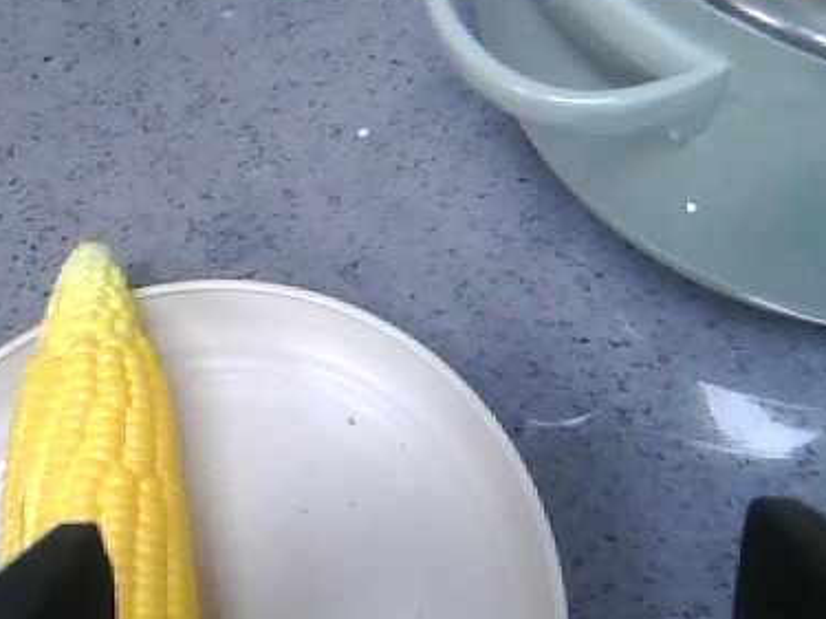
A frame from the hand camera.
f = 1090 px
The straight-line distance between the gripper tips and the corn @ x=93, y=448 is 17.6 cm.
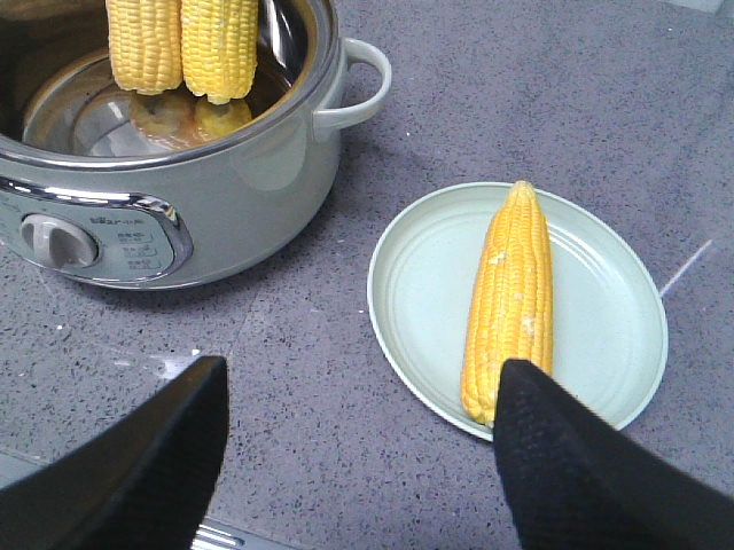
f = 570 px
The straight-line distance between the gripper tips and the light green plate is 30.2 cm.
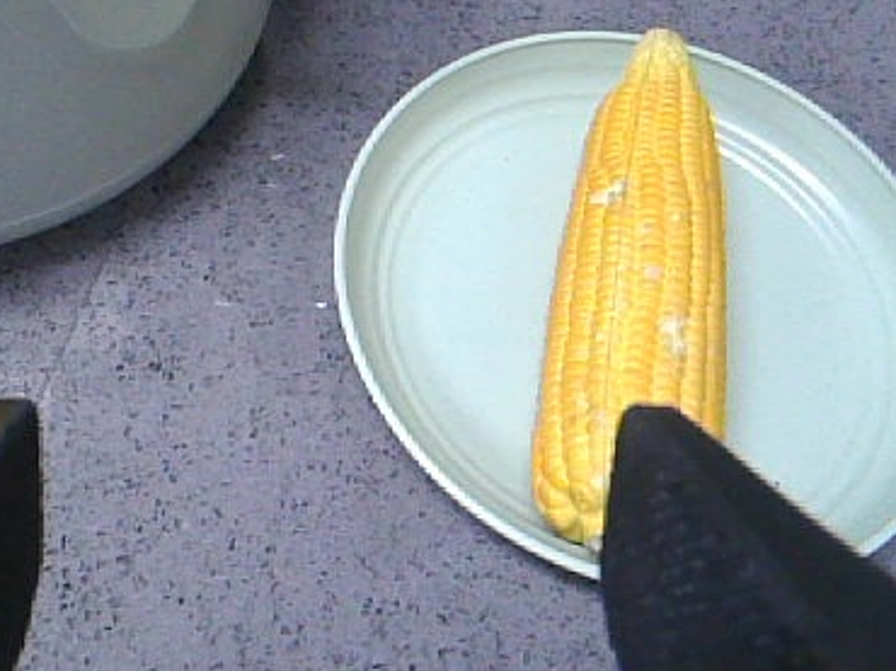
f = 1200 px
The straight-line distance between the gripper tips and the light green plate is 31.0 cm.
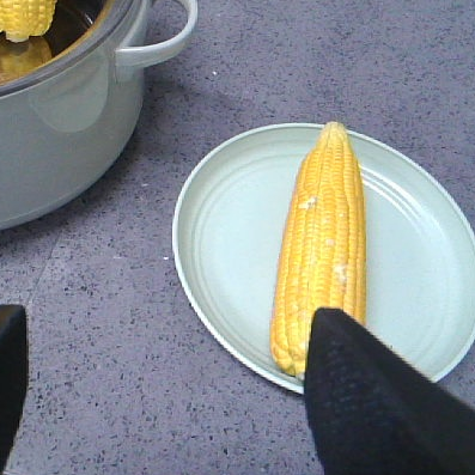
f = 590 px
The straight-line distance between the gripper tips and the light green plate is 31.3 cm.
